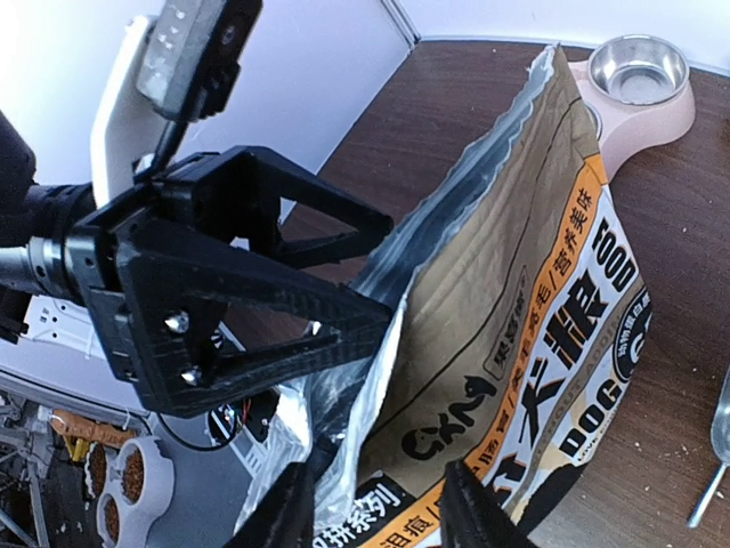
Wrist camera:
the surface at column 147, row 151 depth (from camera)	4.9 in
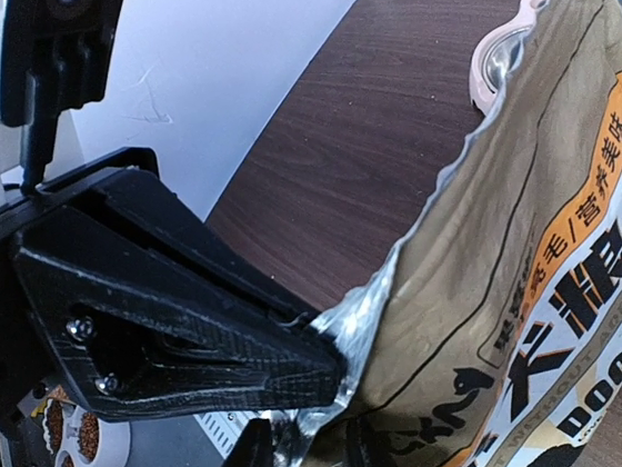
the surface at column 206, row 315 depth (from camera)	2.9 in
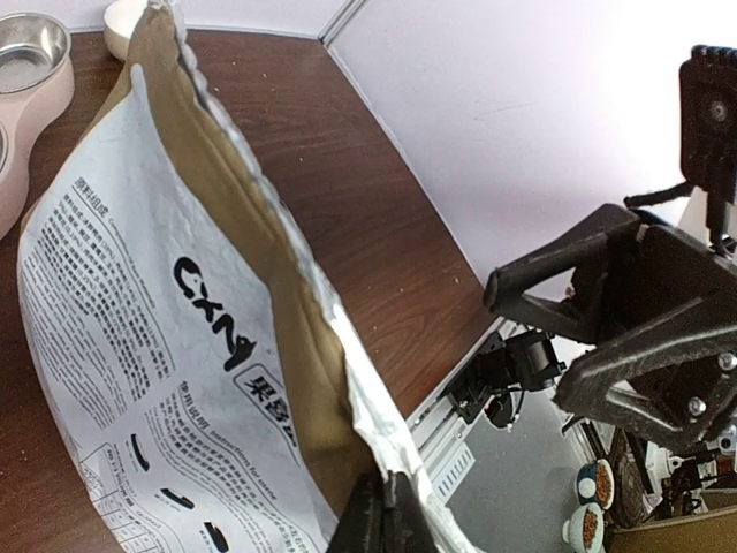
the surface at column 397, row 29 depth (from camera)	27.3 in
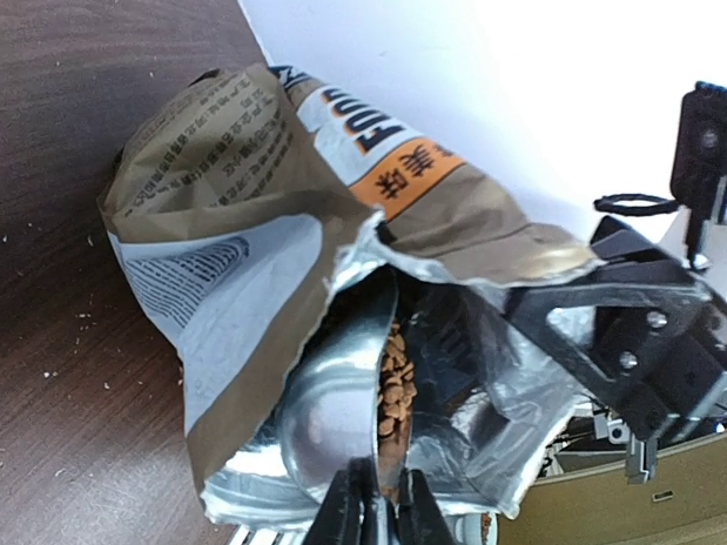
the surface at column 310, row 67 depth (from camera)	22.8 in
